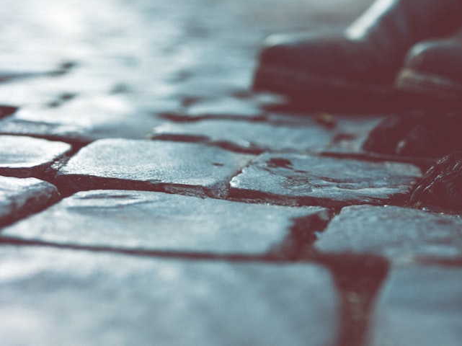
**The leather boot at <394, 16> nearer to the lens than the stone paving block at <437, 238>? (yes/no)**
No

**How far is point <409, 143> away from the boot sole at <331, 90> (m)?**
0.162 meters

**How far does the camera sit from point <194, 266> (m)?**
0.589 meters

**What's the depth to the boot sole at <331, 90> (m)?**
0.924 meters

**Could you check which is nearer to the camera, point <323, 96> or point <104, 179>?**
Point <104, 179>

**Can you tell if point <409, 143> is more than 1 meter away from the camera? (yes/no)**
No

